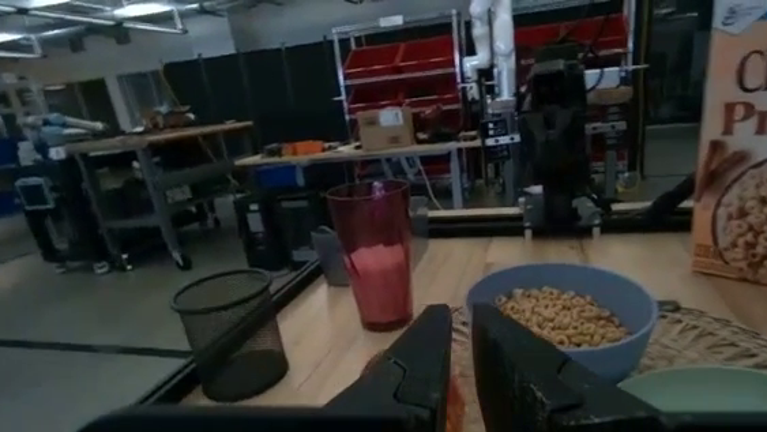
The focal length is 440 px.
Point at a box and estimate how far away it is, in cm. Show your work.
Pixel: (384, 123)
Edges: (358, 131), (412, 125)
Span in pixels = √((412 - 358)² + (131 - 125)²) = 54 px
True span ≈ 36.9 cm
Distance = focal length · true span / span in pixels = 440 · 36.9 / 54 = 300.7 cm
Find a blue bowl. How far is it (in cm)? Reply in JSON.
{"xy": [620, 295], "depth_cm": 38.7}
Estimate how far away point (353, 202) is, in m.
0.455
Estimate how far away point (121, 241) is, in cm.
369.9
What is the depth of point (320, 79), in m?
4.868
